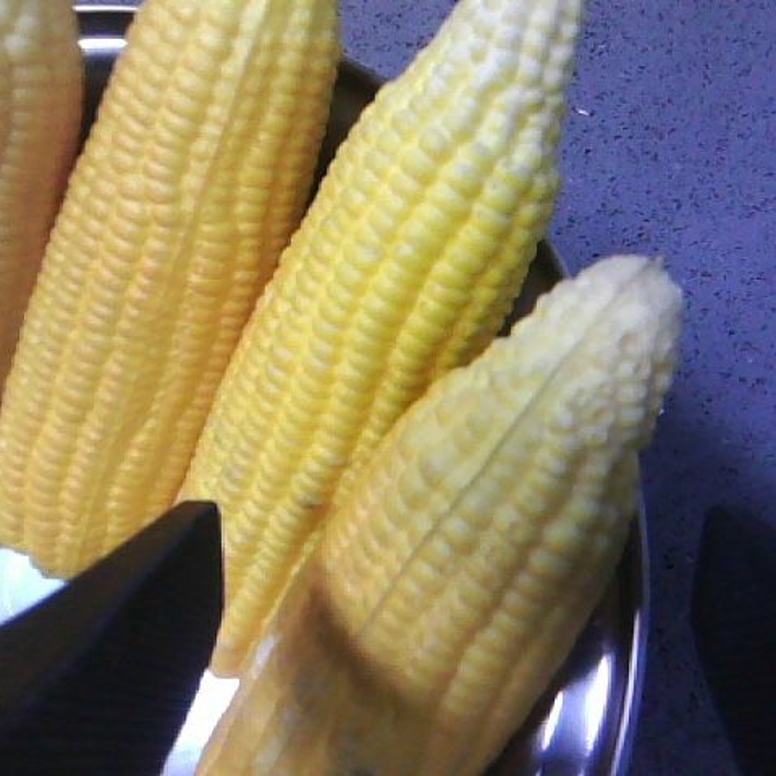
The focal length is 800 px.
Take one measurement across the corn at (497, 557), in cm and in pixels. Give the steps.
Actual size ≈ 4.4 cm
Opposite edges: (354, 476), (593, 613)
Apparent size = sqrt((593 - 354)^2 + (613 - 476)^2) = 275 px
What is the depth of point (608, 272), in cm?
11.0
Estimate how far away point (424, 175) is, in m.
0.129
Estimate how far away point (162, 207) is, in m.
0.155
